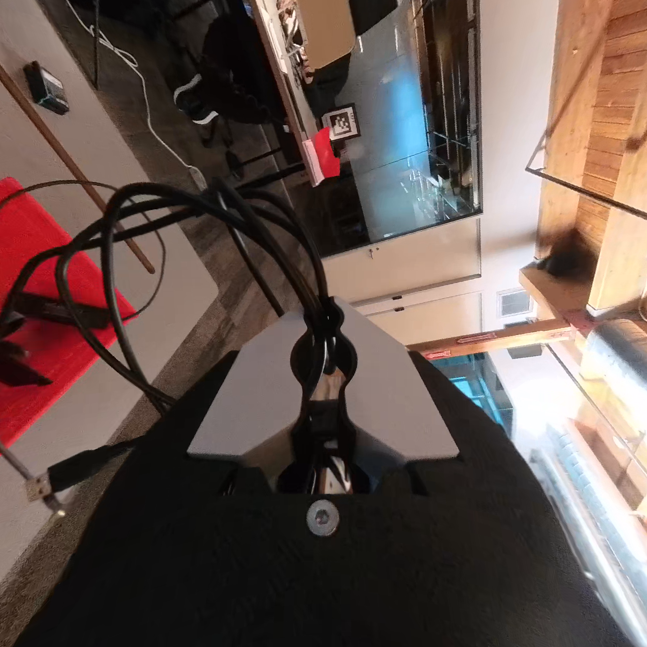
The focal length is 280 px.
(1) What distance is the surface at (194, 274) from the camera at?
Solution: 0.74 m.
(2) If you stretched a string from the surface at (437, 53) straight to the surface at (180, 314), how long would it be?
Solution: 3.84 m.
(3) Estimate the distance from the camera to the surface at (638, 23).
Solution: 2.24 m.
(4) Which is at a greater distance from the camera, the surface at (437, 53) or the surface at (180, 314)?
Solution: The surface at (437, 53).
